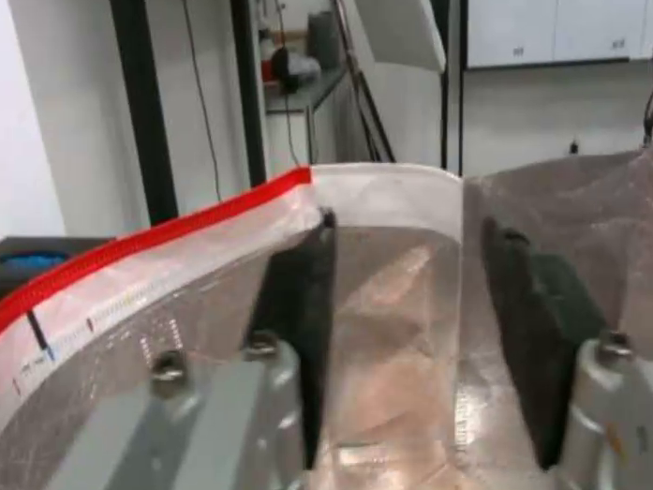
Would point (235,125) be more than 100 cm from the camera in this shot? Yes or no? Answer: Yes.
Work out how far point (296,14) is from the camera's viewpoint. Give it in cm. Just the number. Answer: 269.2
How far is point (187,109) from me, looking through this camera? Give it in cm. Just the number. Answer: 115.8
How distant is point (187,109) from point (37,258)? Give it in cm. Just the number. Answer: 49.0
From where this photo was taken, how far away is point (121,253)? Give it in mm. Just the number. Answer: 215
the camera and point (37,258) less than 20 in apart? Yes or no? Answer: No.
